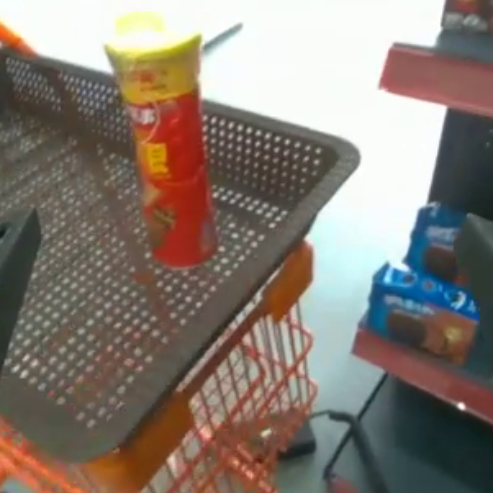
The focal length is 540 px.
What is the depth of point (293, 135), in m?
0.499
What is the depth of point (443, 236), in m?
0.762
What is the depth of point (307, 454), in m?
1.115
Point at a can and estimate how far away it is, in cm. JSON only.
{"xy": [151, 51], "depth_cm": 34.3}
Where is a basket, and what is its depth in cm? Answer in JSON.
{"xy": [17, 148], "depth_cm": 62.7}
